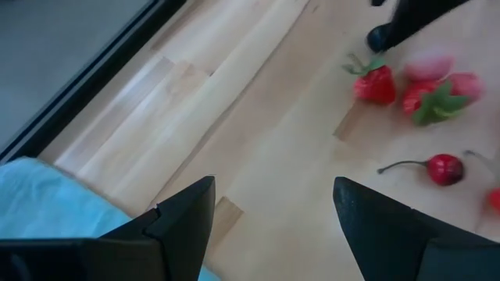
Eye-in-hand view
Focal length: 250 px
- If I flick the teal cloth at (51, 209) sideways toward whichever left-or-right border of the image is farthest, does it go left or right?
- right
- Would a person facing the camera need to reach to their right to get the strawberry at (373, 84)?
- no
